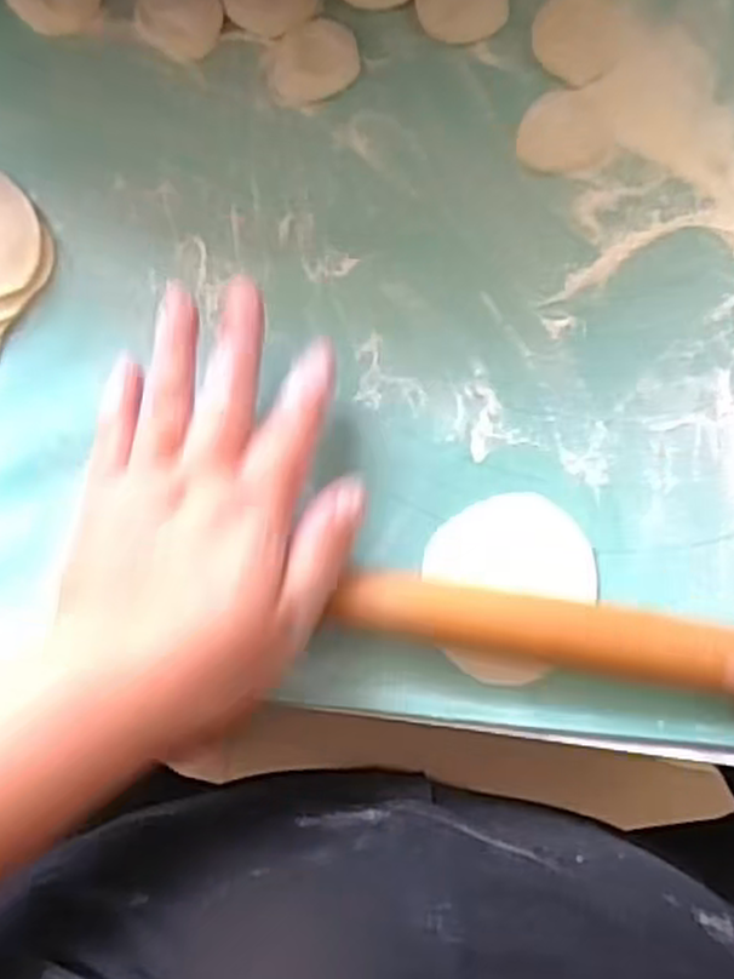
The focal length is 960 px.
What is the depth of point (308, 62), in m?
0.395
